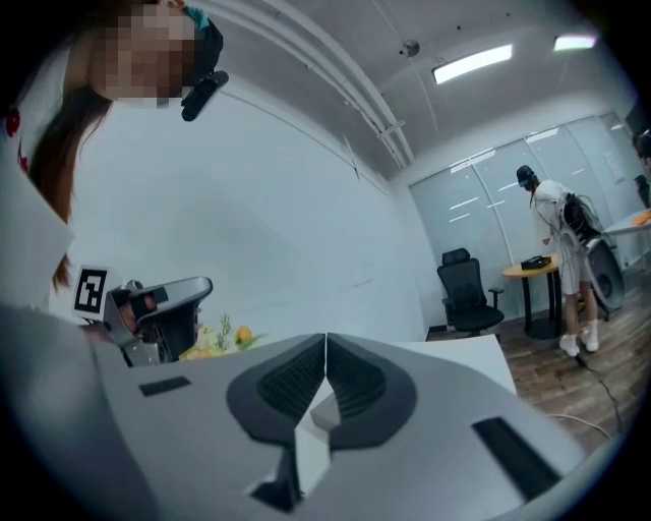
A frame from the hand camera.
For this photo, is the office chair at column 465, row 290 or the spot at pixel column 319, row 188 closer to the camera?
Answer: spot at pixel column 319, row 188
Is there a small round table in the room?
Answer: Yes
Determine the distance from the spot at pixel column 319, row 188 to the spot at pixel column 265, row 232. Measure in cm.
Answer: 47.7
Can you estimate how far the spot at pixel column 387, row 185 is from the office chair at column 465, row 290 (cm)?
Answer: 182.7
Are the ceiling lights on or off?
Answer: On
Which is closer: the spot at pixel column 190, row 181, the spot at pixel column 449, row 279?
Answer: spot at pixel column 190, row 181
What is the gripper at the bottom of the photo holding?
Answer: Nothing
